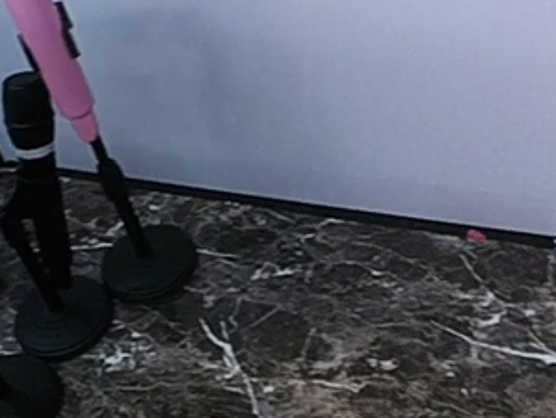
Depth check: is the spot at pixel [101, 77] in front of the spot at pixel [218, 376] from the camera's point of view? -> no
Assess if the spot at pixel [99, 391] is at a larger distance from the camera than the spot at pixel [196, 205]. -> no
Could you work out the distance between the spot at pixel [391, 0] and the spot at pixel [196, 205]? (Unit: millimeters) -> 348
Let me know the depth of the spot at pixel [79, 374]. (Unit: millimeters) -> 600
